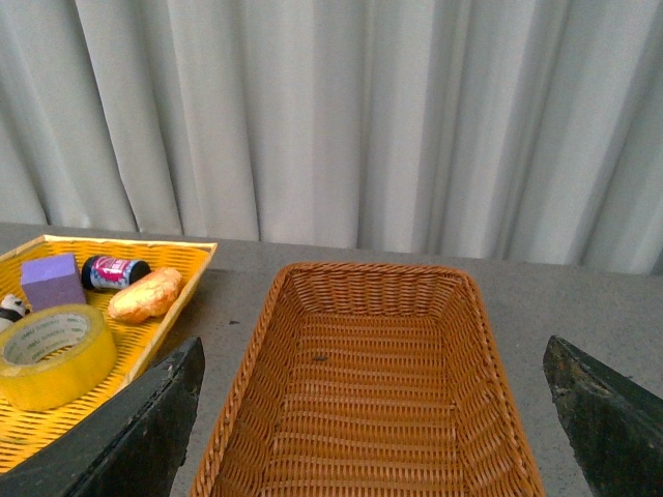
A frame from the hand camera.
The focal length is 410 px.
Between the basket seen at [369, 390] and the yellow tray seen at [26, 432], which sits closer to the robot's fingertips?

the basket

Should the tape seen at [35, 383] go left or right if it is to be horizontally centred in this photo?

right

